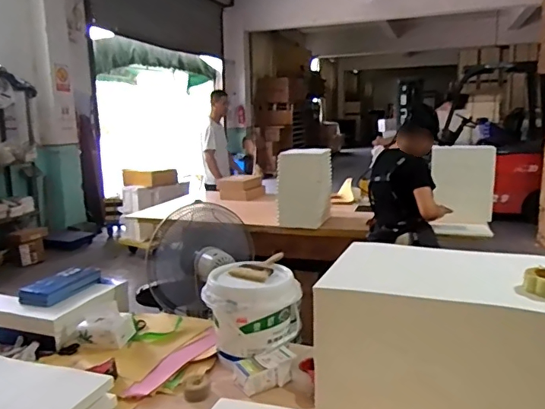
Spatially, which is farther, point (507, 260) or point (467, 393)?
point (507, 260)

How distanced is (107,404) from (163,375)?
668mm

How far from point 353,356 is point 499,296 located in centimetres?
22.8

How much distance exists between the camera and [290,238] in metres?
2.727

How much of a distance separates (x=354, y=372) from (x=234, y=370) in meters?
0.596

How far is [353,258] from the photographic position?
849 millimetres

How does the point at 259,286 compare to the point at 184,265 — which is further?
the point at 184,265

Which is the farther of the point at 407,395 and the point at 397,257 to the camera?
the point at 397,257

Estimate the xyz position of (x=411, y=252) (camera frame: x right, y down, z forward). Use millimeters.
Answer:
(258, 89, 901)

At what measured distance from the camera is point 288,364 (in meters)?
1.264

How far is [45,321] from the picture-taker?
4.580 feet

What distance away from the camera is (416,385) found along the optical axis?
0.697 meters

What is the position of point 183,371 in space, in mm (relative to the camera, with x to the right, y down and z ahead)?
(-238, 446, 1280)

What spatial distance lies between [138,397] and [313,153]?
172.0 centimetres

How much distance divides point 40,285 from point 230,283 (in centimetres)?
64.8

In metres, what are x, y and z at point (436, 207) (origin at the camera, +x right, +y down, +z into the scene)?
(0.806, 0.017, 2.384)

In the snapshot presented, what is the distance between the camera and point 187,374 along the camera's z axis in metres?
1.267

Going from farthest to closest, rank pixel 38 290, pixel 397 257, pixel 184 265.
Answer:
pixel 184 265
pixel 38 290
pixel 397 257

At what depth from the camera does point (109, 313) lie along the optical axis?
1364 mm

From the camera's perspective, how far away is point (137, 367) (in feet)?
4.294

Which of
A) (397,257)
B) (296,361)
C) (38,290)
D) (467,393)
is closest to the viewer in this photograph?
(467,393)

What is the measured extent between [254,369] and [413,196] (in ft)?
4.667

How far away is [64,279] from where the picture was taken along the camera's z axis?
1572 mm
